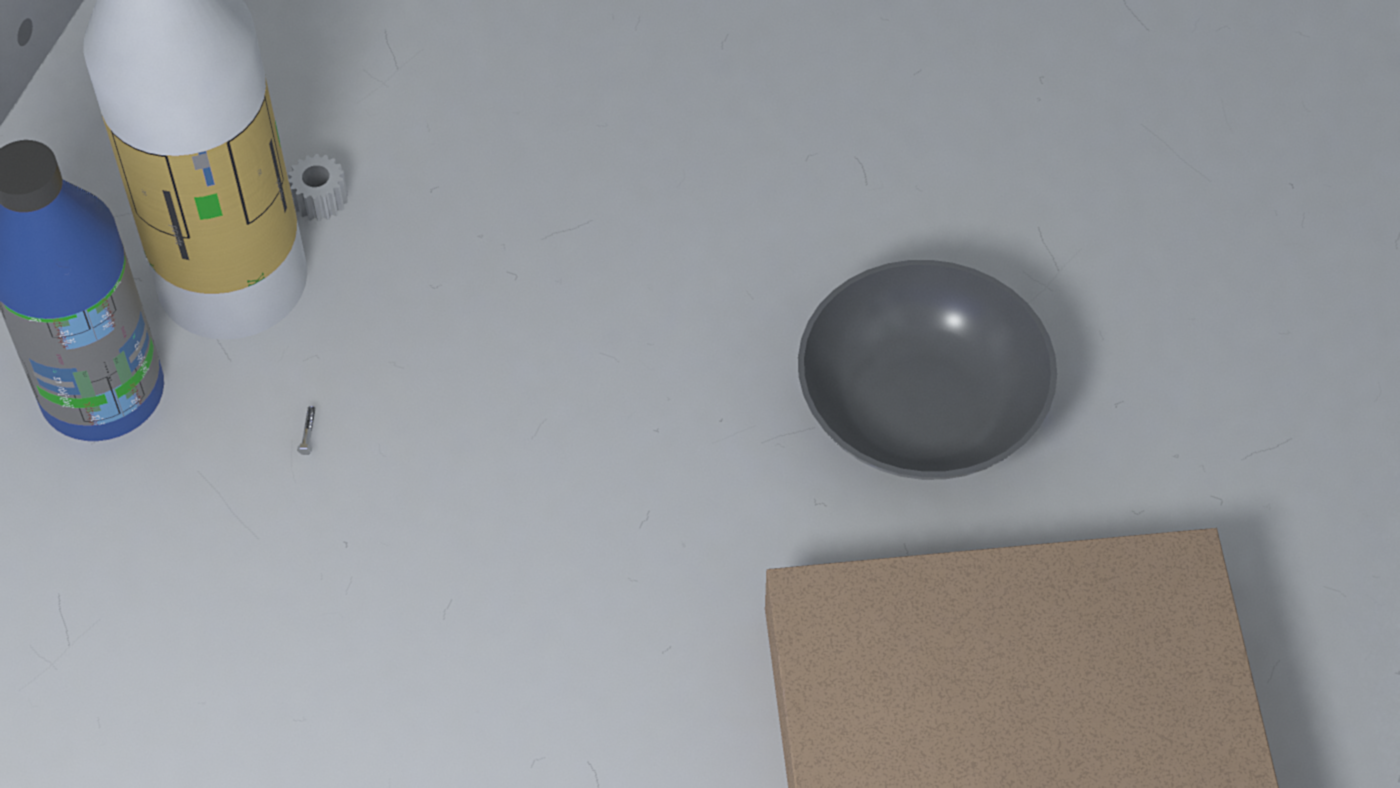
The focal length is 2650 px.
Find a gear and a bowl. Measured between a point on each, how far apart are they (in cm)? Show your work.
Gear: pixel (318, 187), depth: about 134.2 cm
Bowl: pixel (927, 369), depth: about 130.2 cm
Offset across the image: about 31.9 cm
Depth offset = 134.2 - 130.2 = 4.0 cm
Distance = sqrt(offset across the image^2 + depth offset^2) = sqrt(31.9^2 + 4.0^2) = 32.1 cm
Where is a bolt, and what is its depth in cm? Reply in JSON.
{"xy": [307, 432], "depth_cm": 128.1}
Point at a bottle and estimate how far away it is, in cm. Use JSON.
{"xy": [72, 301], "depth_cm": 118.8}
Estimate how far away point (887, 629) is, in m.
1.184
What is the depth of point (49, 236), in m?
1.166
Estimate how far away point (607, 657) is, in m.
1.222
